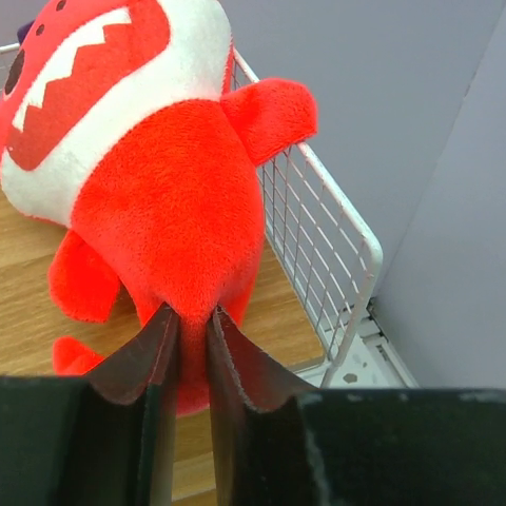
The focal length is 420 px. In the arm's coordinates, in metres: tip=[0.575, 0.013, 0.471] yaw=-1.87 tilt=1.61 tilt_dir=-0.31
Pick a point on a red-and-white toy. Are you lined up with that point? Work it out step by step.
Red-and-white toy: at (155, 180)
Spot straight below the gripper: (192, 309)
Offset right in the image ≈ -0.009 m
Offset up in the image ≈ 0.028 m
Image right, in the arm's axes = (cos(yaw), sin(yaw)) = (cos(-1.87), sin(-1.87)) = (-0.295, -0.956)
Image up, in the arm's axes = (-sin(yaw), cos(yaw)) = (0.956, -0.295)
Move = offset right × image right + offset up × image up = -0.009 × (-0.295, -0.956) + 0.028 × (0.956, -0.295) = (0.029, 0.000) m
Goal = tip + move = (0.575, 0.013) + (0.029, 0.000) = (0.604, 0.013) m
Distance to move = √(0.029² + 0.000²) = 0.029 m
Lined up (within 0.02 m)? 0.029 ≥ 0.02, so no
